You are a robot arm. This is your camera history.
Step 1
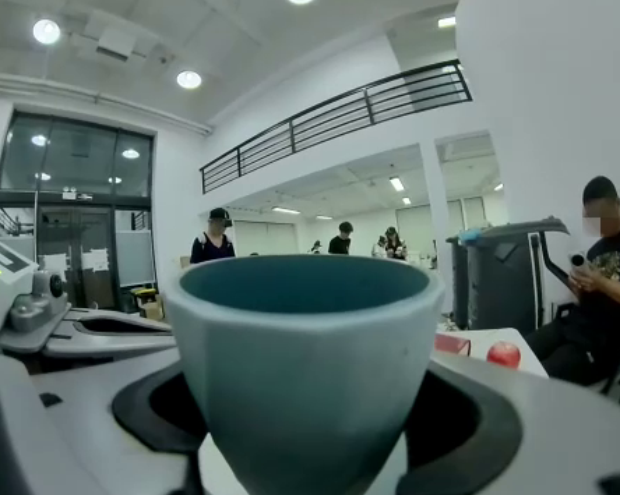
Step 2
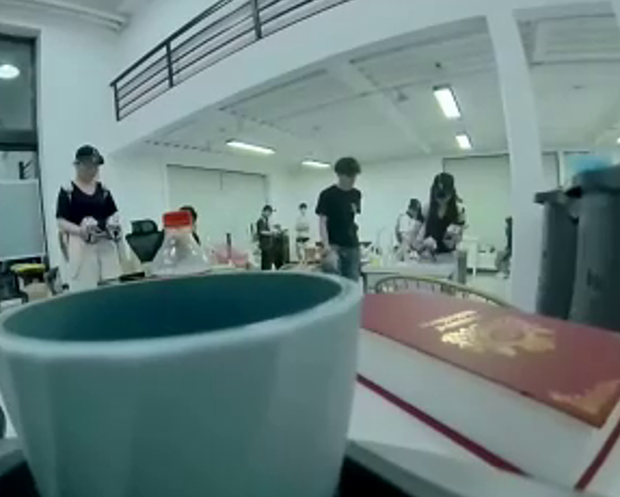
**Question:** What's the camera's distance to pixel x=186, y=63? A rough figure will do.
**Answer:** 3.9m

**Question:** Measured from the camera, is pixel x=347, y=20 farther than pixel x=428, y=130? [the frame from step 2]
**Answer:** no

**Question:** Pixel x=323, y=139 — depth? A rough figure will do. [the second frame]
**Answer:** 5.9m

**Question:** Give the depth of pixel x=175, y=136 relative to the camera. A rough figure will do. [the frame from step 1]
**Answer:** 4.6m

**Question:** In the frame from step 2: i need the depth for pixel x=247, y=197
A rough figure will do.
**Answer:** 6.7m

